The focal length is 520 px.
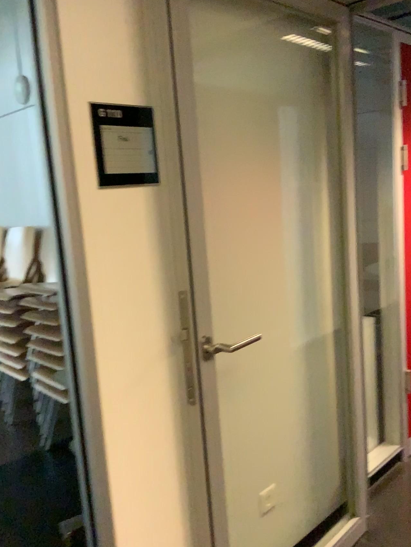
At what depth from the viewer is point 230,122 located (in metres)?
1.68

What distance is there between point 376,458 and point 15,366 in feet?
6.73

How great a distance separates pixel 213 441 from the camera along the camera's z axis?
1455mm

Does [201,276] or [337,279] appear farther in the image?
[337,279]

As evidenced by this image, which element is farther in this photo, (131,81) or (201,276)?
(201,276)

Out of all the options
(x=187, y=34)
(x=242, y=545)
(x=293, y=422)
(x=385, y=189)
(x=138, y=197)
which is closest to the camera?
(x=187, y=34)

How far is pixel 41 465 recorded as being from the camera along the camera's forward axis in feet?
9.63

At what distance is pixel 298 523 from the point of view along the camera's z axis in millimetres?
2119

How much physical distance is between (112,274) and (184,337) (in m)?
0.26

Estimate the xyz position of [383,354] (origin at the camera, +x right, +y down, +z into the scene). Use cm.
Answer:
(93, 42, 268)

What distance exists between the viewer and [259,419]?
1.89m

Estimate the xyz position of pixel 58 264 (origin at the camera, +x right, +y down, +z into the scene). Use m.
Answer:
(-0.37, -0.02, 1.31)

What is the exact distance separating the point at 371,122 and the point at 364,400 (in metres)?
1.39

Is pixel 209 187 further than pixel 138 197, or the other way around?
pixel 209 187

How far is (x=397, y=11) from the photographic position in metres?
2.38

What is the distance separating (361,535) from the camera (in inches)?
84.9

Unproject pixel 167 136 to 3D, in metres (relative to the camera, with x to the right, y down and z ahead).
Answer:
(-0.10, -0.35, 1.32)

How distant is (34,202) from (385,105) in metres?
1.93

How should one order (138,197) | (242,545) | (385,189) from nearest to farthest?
(138,197) < (242,545) < (385,189)

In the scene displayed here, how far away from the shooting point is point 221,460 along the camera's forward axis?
5.56 feet

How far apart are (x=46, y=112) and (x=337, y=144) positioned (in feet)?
3.64

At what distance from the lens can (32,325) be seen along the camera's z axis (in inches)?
112

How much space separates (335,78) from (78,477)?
1578 mm
